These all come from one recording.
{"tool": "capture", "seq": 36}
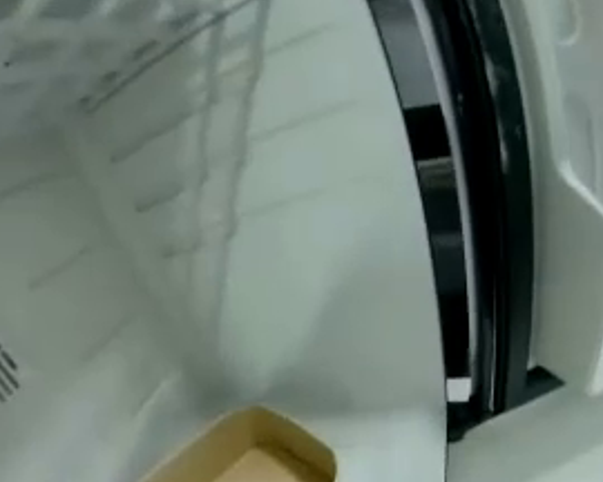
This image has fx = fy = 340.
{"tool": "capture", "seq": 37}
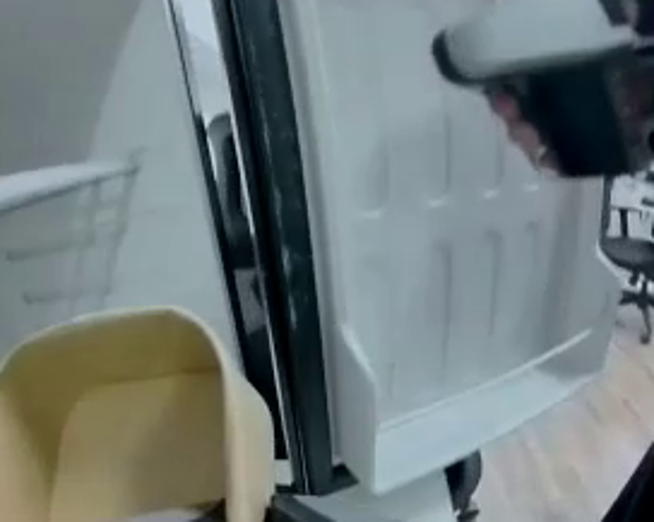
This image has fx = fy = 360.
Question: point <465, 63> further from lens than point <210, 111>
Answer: no

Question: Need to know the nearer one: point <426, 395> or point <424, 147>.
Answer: point <424, 147>

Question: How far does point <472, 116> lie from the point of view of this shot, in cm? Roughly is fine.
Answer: 29

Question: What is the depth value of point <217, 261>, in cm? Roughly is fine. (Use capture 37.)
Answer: 23

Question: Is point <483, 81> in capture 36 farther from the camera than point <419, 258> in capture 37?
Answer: no

